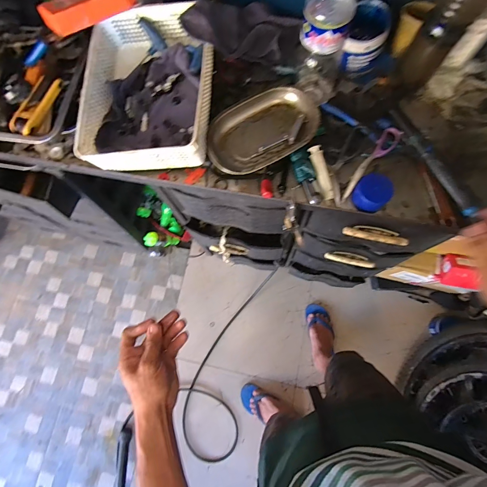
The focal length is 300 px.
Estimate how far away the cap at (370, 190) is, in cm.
57.8
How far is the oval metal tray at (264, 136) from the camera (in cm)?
60.4
